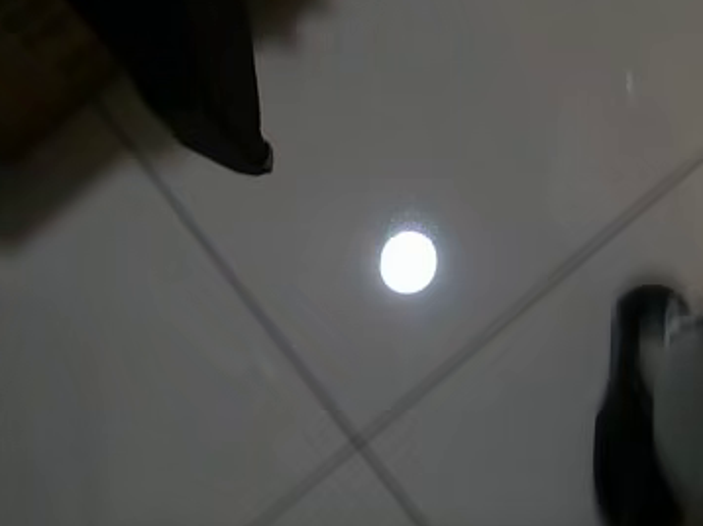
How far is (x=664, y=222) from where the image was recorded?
2.033ft

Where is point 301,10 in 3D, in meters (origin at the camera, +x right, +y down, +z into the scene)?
(-0.040, -0.209, 0.660)

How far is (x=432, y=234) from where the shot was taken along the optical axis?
643 millimetres

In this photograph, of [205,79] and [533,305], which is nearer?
[205,79]

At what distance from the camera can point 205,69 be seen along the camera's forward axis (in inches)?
3.35

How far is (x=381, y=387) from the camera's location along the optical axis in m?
0.63

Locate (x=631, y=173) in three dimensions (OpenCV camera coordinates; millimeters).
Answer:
(231, -74, 637)

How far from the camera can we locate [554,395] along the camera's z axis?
1.999ft

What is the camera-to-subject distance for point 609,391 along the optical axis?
567 mm

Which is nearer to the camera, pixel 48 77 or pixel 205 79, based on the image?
pixel 205 79

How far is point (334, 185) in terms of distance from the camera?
65.2 centimetres

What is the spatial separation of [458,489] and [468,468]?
0.02 meters

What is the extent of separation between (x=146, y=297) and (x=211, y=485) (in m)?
0.16

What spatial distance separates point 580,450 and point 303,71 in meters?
0.38

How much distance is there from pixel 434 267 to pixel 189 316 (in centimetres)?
19.9

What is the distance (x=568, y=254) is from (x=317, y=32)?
0.28 metres

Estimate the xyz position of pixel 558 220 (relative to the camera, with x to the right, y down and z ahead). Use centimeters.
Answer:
(16.9, -3.5, 63.7)

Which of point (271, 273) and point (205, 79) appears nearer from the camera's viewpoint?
point (205, 79)

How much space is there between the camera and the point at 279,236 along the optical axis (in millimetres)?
650

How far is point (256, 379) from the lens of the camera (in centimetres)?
63.9

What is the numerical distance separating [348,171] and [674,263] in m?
0.27
